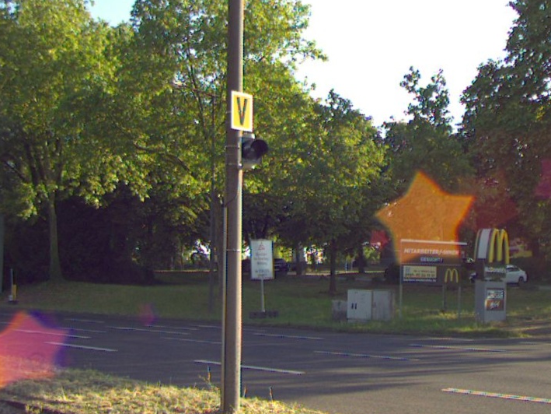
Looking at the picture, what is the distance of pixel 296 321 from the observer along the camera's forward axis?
28745 mm

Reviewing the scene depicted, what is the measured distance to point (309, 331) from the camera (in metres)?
23.5

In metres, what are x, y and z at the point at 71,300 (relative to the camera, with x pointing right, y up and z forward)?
(-11.13, -4.91, 41.26)

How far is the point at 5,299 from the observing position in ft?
147

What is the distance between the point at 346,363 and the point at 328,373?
5.34ft

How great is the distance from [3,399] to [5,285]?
45381mm

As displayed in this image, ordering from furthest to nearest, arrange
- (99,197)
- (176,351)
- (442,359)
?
1. (99,197)
2. (176,351)
3. (442,359)

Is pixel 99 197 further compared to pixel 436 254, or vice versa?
pixel 99 197

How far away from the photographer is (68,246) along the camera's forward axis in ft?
173

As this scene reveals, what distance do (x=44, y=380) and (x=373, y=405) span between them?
463 centimetres

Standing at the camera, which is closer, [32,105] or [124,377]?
[124,377]

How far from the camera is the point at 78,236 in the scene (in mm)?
53708

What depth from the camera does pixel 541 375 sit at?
13.0 m

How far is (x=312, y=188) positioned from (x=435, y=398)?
2917 centimetres

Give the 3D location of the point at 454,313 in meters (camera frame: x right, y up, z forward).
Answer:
(6.58, -3.77, 28.10)

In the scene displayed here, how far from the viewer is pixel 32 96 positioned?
44.6 m

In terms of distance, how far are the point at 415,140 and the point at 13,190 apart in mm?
36001

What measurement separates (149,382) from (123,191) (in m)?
48.9

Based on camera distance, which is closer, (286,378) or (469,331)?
(286,378)

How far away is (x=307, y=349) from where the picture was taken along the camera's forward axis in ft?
57.4

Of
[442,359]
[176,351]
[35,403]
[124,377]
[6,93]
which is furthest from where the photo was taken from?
[6,93]

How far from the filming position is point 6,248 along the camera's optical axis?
54912 millimetres

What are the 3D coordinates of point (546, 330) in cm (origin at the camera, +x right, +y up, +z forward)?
(885, -388, 2493)
